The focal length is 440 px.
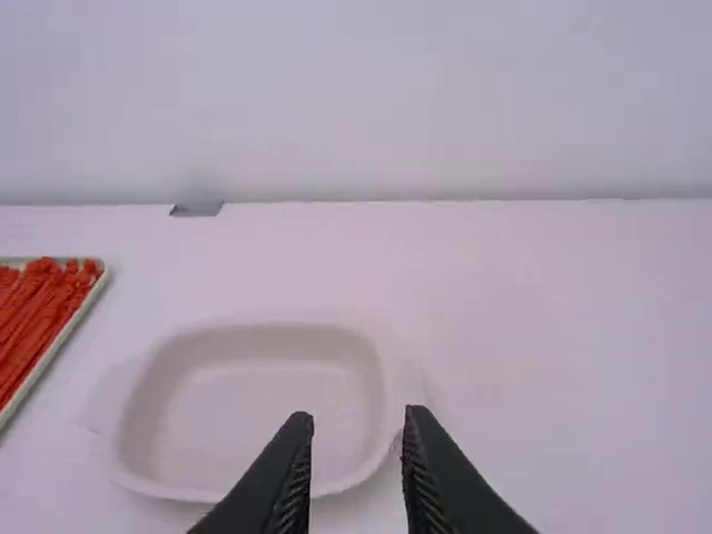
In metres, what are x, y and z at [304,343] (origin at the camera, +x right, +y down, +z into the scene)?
(-0.045, 0.060, 0.368)

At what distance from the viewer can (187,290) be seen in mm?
450

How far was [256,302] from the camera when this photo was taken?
43.4cm

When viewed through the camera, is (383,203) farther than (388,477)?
Yes

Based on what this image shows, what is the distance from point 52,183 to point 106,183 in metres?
0.08

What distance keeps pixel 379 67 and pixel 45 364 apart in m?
0.44

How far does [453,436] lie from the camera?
12.51 inches

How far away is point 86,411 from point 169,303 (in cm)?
15.1

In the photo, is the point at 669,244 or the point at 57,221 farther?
the point at 57,221

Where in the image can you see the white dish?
[239,332]

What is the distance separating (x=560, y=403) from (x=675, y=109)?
0.39m

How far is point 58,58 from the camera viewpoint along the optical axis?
492 mm

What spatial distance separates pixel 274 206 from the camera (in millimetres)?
573

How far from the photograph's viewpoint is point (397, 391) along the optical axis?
31.0cm

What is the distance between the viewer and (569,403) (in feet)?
1.10

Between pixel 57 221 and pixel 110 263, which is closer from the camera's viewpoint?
pixel 110 263

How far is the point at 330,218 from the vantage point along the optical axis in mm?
545

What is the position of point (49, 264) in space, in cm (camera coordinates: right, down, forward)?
(-33.4, -0.9, 46.8)
